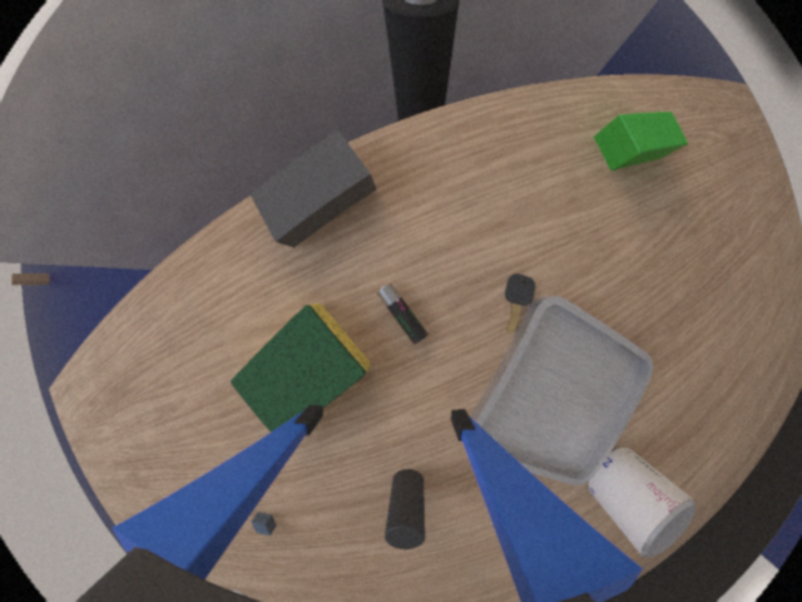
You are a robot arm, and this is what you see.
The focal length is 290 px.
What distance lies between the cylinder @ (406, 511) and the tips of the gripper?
roughly 3.9 inches
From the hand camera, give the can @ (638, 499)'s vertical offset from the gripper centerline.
down: 4.3 inches
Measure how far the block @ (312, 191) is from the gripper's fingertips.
roughly 6.4 inches
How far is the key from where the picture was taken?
roughly 8.8 inches
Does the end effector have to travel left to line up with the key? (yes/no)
no
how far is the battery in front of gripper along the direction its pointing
roughly 2.6 inches
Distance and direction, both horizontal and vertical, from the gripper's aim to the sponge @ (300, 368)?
left: 2.8 inches; up: 0.5 inches
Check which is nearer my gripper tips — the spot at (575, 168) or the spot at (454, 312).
the spot at (454, 312)
